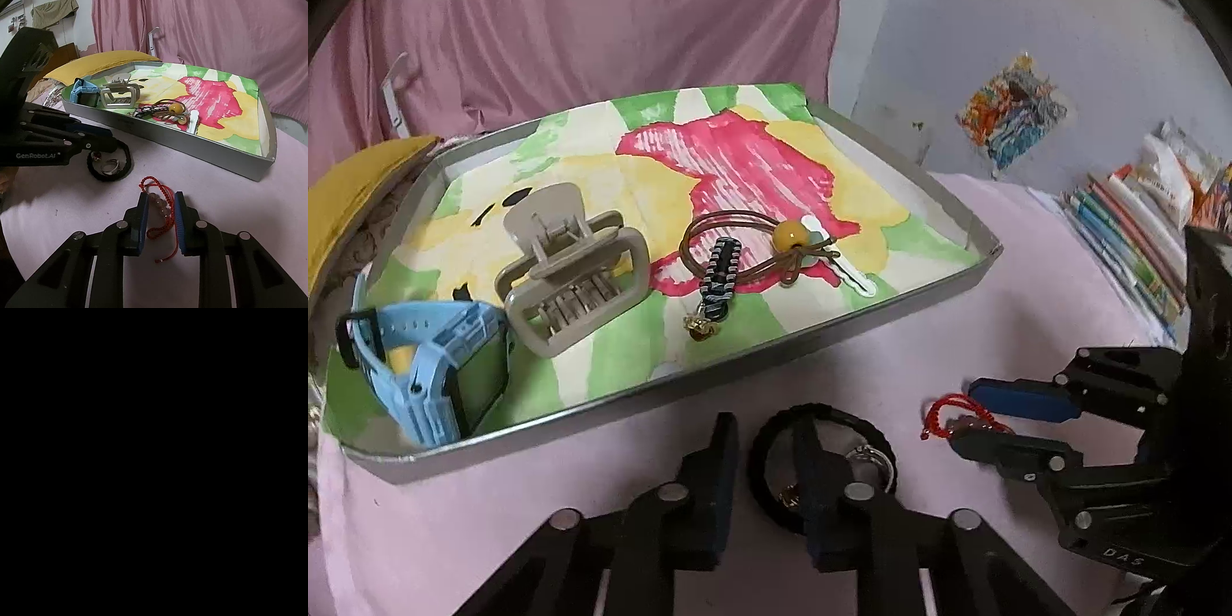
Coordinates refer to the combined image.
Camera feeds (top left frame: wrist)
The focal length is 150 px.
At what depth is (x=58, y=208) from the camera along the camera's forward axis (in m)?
0.121

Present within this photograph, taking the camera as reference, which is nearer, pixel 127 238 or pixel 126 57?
pixel 127 238

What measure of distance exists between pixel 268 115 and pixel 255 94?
4.41 inches

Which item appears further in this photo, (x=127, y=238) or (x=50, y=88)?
(x=50, y=88)

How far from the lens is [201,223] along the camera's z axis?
0.071 metres

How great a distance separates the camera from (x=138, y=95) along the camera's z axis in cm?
22.8

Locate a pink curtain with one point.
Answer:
(229, 35)

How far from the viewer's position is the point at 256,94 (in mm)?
236

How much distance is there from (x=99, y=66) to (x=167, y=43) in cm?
93.2

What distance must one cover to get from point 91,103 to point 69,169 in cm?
12.3

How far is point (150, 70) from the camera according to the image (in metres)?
0.352

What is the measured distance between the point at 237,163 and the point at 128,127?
129mm

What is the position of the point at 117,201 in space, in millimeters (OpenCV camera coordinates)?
(-34, 44, 128)

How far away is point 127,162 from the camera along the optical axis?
151mm

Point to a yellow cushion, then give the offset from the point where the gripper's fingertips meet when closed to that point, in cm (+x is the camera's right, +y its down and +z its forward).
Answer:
(101,60), offset (-26.9, -50.9, 45.6)

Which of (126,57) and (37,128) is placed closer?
(37,128)

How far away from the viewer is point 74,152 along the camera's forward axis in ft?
0.367

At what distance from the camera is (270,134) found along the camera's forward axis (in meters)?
0.138

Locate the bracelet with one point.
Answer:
(123, 174)

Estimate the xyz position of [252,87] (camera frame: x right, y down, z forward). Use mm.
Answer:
(213, -148, 239)
